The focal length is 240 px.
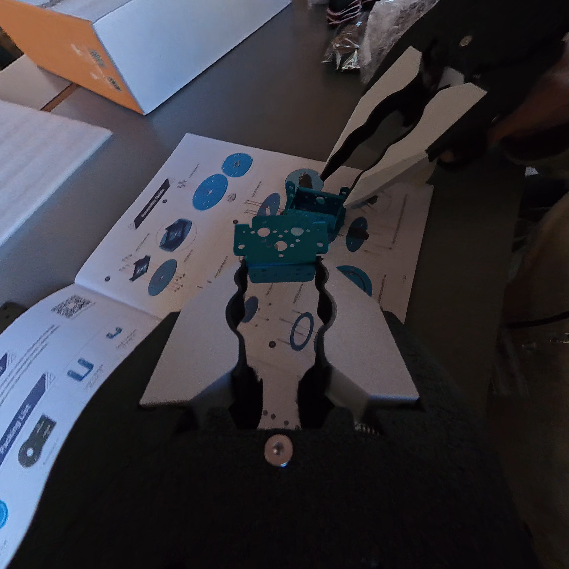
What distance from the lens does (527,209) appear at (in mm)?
307

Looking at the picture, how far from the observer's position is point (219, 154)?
10.75 inches

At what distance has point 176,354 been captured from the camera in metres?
0.07

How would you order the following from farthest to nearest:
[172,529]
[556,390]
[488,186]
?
[488,186] → [556,390] → [172,529]

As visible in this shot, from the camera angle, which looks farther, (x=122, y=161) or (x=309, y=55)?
(x=309, y=55)

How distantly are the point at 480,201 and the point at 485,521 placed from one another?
0.849 feet

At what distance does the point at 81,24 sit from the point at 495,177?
43.0cm

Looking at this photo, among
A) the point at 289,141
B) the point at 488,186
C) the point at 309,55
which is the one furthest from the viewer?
the point at 309,55

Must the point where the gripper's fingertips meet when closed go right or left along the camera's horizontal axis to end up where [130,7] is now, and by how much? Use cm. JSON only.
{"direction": "left", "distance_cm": 15.9}

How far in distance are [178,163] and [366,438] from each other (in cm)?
31.2

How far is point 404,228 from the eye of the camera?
21.6cm

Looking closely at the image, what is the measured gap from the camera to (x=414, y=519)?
41 millimetres

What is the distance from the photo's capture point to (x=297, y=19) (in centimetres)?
37.6

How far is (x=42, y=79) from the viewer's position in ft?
1.21

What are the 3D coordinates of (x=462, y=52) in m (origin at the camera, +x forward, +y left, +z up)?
(0.148, -0.111, 0.144)

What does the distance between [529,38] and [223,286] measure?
8.27 inches

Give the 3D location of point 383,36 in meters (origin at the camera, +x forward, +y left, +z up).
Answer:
(0.255, -0.105, 0.265)

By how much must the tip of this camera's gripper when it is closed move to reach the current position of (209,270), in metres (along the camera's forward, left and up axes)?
(0.063, 0.067, -0.001)

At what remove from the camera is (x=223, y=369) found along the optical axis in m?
0.07

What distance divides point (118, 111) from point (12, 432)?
14.54 inches

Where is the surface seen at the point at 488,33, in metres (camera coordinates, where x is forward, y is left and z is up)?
(0.140, -0.120, 0.147)

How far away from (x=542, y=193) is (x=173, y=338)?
48.4 centimetres

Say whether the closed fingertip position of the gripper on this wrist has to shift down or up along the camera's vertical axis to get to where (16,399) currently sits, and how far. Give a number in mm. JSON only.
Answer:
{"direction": "down", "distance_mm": 93}

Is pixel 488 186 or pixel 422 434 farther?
pixel 488 186

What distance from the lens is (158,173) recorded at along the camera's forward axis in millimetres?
269

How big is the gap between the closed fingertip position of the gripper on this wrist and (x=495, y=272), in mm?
177
